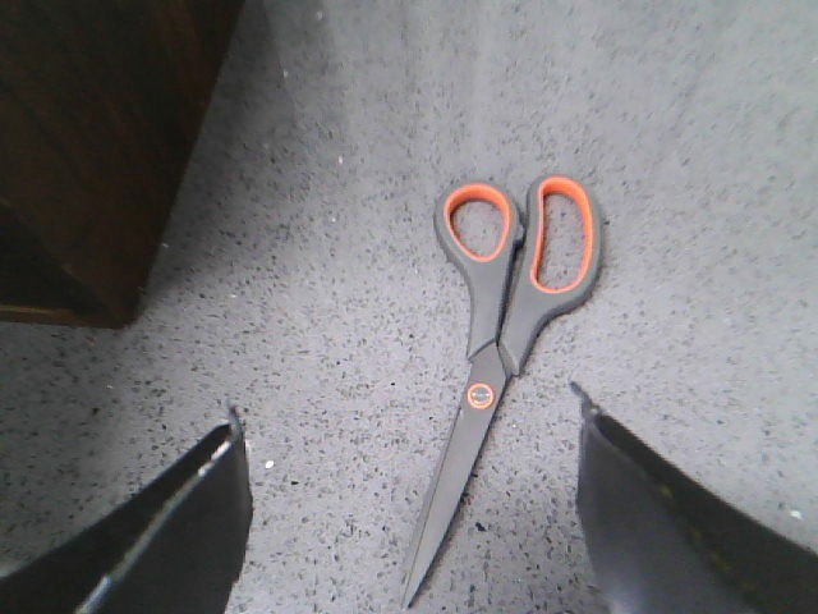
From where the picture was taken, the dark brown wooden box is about 0.244 metres away.
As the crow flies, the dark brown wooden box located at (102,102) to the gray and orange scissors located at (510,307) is 0.182 metres.
